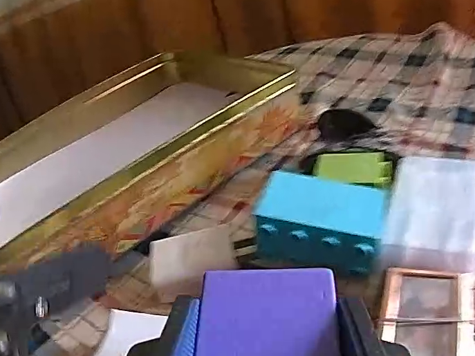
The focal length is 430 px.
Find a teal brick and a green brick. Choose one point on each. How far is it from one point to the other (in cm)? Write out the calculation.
Teal brick: pixel (319, 222), depth ~ 20.4 cm
Green brick: pixel (354, 164), depth ~ 24.8 cm
Difference in the image plane ~ 4.2 cm
Depth difference = 24.8 - 20.4 = 4.4 cm
Total distance = sqrt(difference in the image plane**2 + depth difference**2) = sqrt(4.2**2 + 4.4**2) = 6.1 cm
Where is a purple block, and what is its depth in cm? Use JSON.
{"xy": [269, 343], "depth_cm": 10.4}
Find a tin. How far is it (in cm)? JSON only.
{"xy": [136, 178], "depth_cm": 25.2}
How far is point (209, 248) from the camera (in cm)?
23.0
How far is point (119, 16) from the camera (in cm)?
95.1
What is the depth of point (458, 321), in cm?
16.3
